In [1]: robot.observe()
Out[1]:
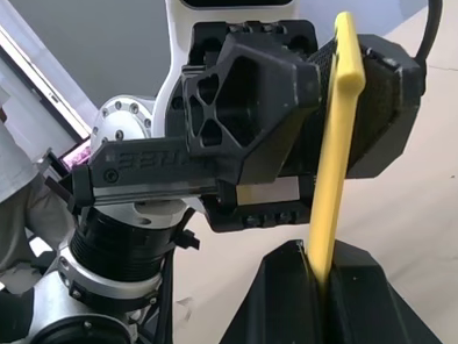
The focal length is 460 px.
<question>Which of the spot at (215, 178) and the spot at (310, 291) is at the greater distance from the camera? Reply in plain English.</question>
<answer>Of the spot at (215, 178) and the spot at (310, 291), the camera is farther from the spot at (215, 178).</answer>
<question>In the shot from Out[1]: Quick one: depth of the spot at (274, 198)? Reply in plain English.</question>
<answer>The photo places the spot at (274, 198) at a depth of 0.147 meters.</answer>
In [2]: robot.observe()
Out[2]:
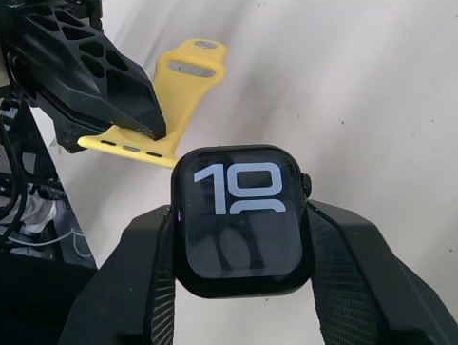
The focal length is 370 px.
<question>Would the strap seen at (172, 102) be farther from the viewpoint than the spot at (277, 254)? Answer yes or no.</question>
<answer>Yes</answer>
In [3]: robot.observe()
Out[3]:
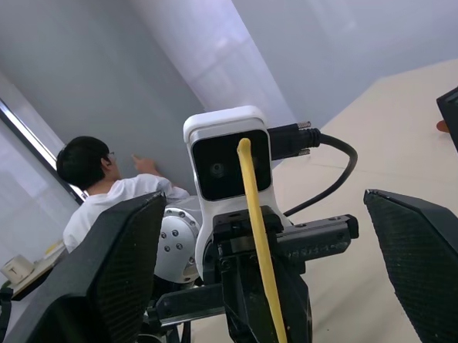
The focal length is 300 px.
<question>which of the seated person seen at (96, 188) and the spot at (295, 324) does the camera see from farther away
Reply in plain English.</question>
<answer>Comparing the spot at (295, 324) and the seated person seen at (96, 188), the more distant object is the seated person seen at (96, 188).</answer>
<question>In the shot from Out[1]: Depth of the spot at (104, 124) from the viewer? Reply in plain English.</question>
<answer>The estimated depth of the spot at (104, 124) from the camera is 0.245 meters.</answer>
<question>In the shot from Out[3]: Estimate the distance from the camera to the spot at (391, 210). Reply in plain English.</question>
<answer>Measured from the camera, the spot at (391, 210) is 0.085 meters away.</answer>
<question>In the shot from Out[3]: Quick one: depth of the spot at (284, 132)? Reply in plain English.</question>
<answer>The distance from the camera to the spot at (284, 132) comes out to 0.173 meters.</answer>
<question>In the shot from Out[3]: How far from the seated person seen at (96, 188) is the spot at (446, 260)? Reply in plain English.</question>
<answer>A string stretched from the spot at (446, 260) to the seated person seen at (96, 188) would measure 1.262 meters.</answer>
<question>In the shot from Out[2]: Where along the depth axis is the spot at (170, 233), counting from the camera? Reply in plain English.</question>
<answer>The photo places the spot at (170, 233) at a depth of 0.088 meters.</answer>
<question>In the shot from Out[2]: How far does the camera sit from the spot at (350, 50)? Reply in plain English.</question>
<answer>Along the camera's viewing axis, the spot at (350, 50) is 0.180 meters out.</answer>
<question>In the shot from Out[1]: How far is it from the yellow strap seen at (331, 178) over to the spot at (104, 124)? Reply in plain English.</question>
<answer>The distance separating the yellow strap seen at (331, 178) and the spot at (104, 124) is roughly 0.192 meters.</answer>
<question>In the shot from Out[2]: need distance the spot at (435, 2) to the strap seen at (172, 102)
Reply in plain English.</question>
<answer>In the real scene, the spot at (435, 2) and the strap seen at (172, 102) are separated by 0.115 meters, point to point.</answer>
